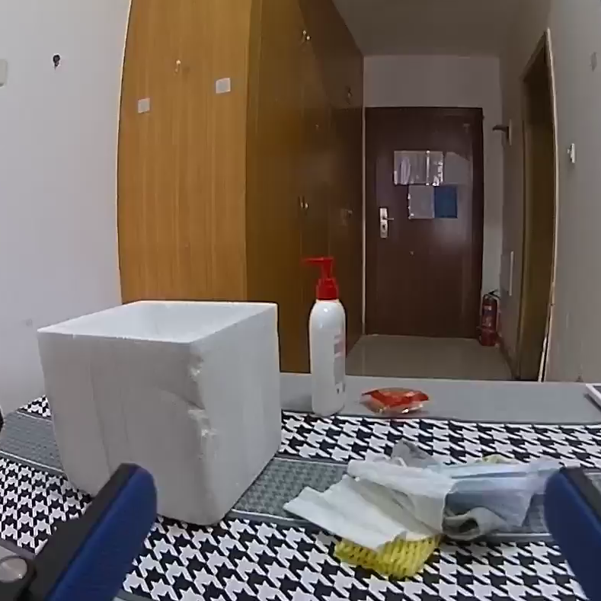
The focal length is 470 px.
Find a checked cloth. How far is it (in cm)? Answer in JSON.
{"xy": [272, 569], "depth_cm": 30.8}
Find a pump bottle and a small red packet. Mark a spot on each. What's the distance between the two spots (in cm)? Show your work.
Pump bottle: at (327, 350), depth ≈ 57.4 cm
Small red packet: at (394, 401), depth ≈ 58.8 cm
Gap in the image plane ≈ 10.7 cm
Depth gap = 58.8 − 57.4 = 1.4 cm
Total distance = √(gap in the image plane² + depth gap²) = √(10.7² + 1.4²) = 10.8 cm
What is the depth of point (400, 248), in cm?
402.8
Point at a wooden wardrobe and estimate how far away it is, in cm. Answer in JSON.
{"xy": [196, 120], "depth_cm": 155.9}
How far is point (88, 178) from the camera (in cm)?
149.2
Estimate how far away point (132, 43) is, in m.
1.524
